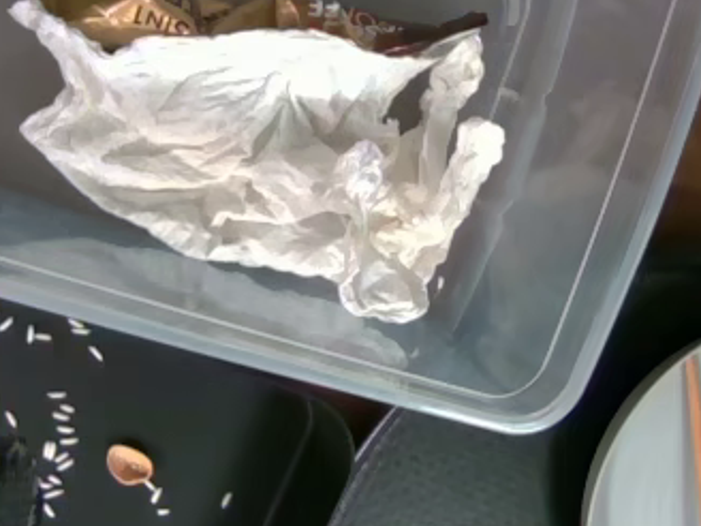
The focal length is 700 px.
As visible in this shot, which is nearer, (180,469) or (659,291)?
(180,469)

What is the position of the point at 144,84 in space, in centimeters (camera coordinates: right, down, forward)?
(-6.8, -5.9, 22.9)

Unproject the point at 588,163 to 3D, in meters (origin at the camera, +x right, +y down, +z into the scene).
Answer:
(0.078, -0.032, 0.222)

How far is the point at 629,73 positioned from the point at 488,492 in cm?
19.3

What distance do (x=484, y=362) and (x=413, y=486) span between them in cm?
9.3

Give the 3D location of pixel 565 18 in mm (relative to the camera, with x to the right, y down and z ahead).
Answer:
(87, -99, 272)

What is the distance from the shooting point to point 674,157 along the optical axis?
190 mm

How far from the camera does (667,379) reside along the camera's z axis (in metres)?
0.317

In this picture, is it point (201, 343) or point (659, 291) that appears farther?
point (659, 291)

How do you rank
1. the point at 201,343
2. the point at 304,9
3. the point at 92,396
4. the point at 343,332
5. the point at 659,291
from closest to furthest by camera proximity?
the point at 201,343 < the point at 304,9 < the point at 343,332 < the point at 92,396 < the point at 659,291

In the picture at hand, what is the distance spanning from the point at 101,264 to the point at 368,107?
0.361 feet

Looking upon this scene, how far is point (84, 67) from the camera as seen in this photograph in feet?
0.738

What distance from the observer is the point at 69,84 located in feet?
0.774

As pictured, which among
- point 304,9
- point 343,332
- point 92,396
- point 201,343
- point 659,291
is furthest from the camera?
point 659,291

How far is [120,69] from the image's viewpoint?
0.726 ft

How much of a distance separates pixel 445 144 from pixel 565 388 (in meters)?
0.102

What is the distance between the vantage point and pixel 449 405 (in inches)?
7.60

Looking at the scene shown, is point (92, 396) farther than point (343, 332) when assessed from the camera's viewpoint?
Yes

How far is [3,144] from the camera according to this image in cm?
25.5

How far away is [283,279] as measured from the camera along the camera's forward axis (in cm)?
26.5

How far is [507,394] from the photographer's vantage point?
20.3cm

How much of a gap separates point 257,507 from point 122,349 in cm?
8.6

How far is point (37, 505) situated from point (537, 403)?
197mm
